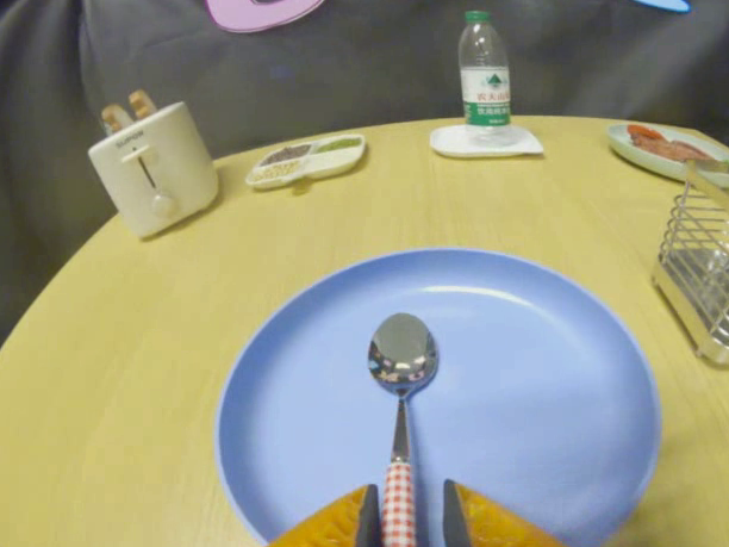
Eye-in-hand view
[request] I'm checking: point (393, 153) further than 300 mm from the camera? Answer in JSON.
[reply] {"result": true}
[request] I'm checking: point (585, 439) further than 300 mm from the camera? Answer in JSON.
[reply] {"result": false}
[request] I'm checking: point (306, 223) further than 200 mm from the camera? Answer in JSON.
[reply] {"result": true}
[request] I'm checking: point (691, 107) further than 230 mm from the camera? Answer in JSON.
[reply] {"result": true}
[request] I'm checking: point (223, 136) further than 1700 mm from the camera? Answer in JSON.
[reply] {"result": false}
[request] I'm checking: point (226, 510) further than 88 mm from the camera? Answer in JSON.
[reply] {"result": true}
